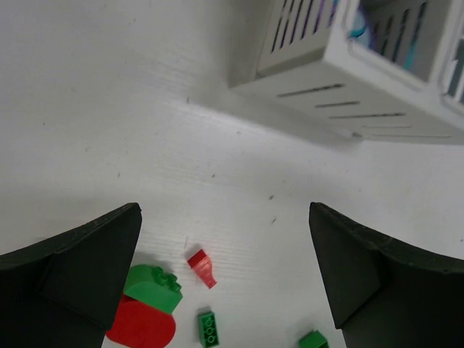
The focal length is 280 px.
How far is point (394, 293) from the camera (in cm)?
7.2
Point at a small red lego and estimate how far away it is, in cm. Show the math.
Position in the image: (200, 262)
Opposite edges: (194, 255), (216, 282)
Span in pixels = √((216 - 194)² + (282 - 255)²) = 35 px
True span ≈ 3.4 cm
Distance from the camera = focal length · true span / span in pixels = 280 · 3.4 / 35 = 27.2 cm
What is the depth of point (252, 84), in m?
0.23
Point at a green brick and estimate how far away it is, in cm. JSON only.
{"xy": [313, 337], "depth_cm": 35.6}
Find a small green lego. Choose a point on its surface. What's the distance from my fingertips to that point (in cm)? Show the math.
Where the fingertips would meet: pixel (222, 209), depth ≈ 14.9 cm
Small green lego: pixel (148, 286), depth ≈ 23.2 cm
Ahead = object depth - fingertip depth = 23.2 - 14.9 = 8.3 cm
Right of the fingertips ≈ -6.4 cm
Down from the fingertips ≈ 7.3 cm
Distance = √(ahead² + right² + down²) = √(8.3² + (-6.4)² + 7.3²) = 12.8 cm
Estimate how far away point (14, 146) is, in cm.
20.6
